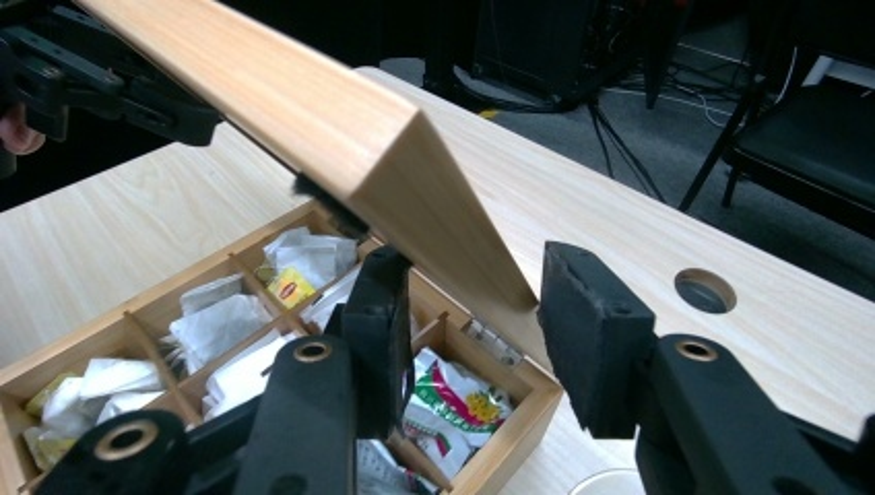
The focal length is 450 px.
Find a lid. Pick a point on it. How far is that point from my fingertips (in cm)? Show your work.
Where the fingertips would meet: pixel (472, 273), depth ≈ 11.2 cm
Lid: pixel (345, 130), depth ≈ 4.8 cm
Forward = object depth − fingertip depth = 4.8 − 11.2 = -6.4 cm
Right of the fingertips ≈ -1.9 cm
Down from the fingertips ≈ -1.9 cm
Straight-line distance = √(forward² + right² + down²) = √((-6.4)² + (-1.9)² + (-1.9)²) = 6.9 cm
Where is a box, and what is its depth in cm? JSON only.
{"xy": [122, 335], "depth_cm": 27.6}
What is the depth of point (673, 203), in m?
1.408
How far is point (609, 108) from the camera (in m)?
1.818
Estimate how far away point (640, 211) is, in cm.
45.3
